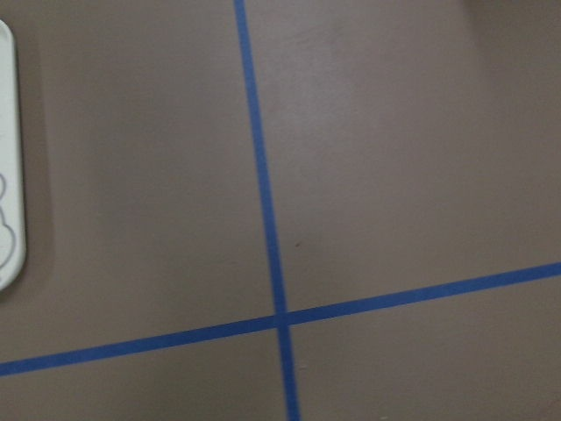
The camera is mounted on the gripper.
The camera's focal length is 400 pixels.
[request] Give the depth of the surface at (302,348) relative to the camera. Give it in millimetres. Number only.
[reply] 322
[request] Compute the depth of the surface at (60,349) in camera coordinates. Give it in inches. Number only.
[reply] 12.7
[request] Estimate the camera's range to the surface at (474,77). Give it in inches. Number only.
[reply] 15.1
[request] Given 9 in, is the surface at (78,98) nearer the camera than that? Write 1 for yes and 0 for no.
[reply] 0
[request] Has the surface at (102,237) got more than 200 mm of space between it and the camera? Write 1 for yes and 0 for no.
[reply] 1
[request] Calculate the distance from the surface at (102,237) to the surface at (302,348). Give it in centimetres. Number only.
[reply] 19.2
